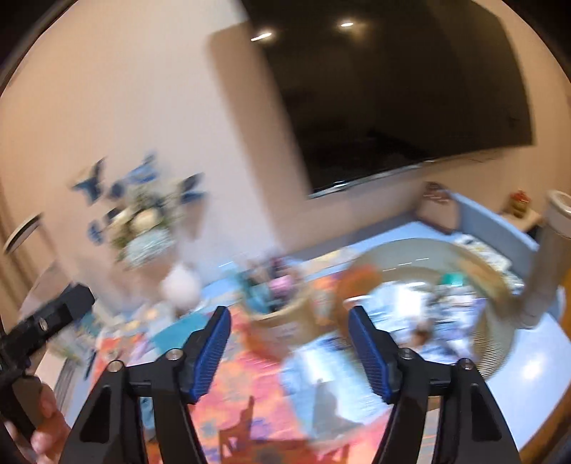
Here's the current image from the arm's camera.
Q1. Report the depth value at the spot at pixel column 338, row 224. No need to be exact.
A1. about 54 cm

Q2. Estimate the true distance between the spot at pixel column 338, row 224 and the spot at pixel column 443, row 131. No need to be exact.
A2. about 35 cm

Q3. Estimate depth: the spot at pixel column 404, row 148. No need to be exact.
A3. about 35 cm

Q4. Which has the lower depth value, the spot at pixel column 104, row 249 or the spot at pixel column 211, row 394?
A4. the spot at pixel column 211, row 394

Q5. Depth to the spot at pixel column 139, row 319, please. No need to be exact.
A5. about 46 cm

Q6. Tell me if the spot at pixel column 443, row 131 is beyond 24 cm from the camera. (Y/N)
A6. Y

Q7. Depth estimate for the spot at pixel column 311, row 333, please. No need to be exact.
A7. about 27 cm

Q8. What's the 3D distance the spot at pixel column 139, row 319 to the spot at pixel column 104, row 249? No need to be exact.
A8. about 22 cm

